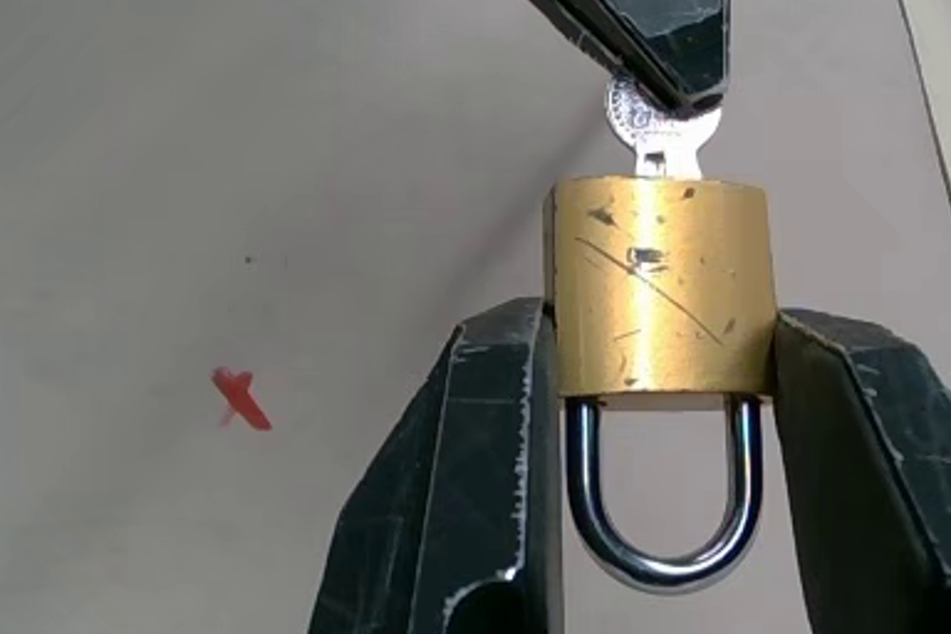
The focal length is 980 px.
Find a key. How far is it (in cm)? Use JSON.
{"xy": [660, 134], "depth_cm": 11.7}
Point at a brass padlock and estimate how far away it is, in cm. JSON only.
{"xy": [660, 293], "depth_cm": 10.7}
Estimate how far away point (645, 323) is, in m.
0.106
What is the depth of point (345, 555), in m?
0.069
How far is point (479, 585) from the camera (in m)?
0.065
